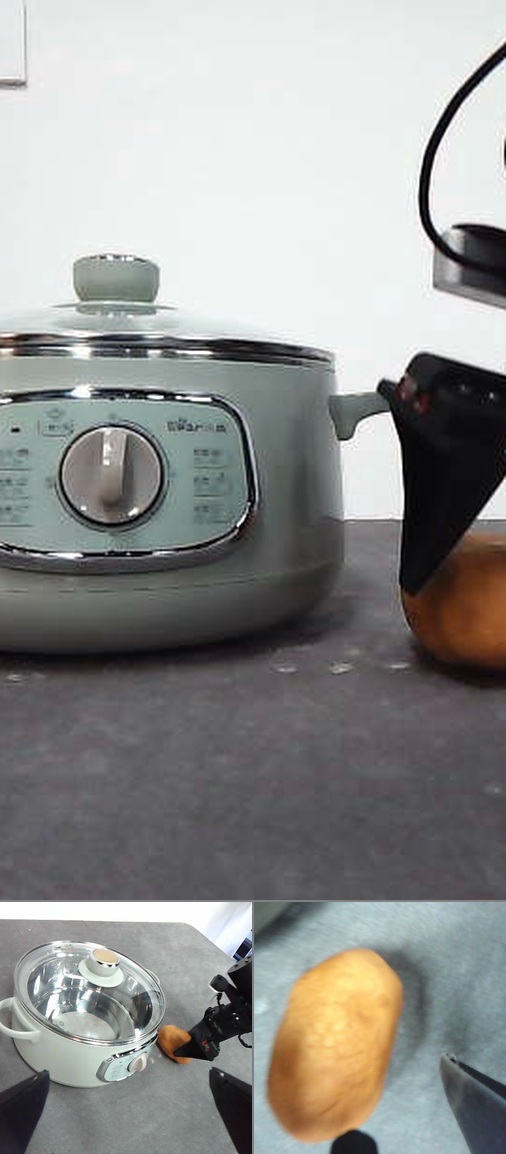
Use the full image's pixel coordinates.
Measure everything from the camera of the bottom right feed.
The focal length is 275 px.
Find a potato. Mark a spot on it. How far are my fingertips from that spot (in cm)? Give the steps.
Where the fingertips would meet: at (350, 1059), depth ≈ 13.4 cm
Potato: at (337, 1040), depth ≈ 11.1 cm
Ahead = object depth − fingertip depth = 11.1 − 13.4 = -2.3 cm
Right of the fingertips ≈ -0.5 cm
Down from the fingertips ≈ -1.2 cm
Straight-line distance = √(ahead² + right² + down²) = √((-2.3)² + (-0.5)² + (-1.2)²) = 2.6 cm
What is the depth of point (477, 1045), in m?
0.15
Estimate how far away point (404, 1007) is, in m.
0.16
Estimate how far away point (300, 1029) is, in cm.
11.5
